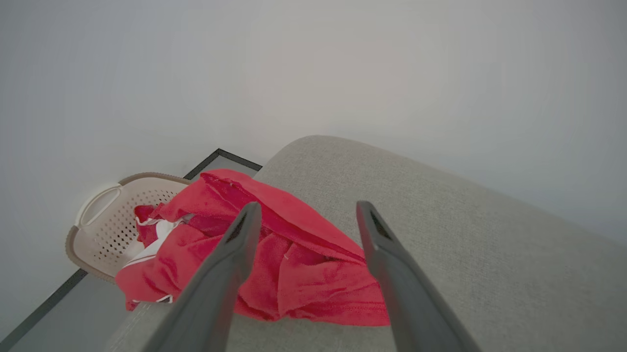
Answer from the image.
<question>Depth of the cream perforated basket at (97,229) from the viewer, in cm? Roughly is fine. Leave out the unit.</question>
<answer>49</answer>
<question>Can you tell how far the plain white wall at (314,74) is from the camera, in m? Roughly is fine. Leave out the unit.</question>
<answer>0.48</answer>
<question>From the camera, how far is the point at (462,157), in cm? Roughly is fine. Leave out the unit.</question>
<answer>46</answer>
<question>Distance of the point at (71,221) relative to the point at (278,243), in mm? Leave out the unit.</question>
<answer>501</answer>
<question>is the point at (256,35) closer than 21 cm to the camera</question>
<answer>no</answer>
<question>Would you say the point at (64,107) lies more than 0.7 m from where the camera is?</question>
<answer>no</answer>
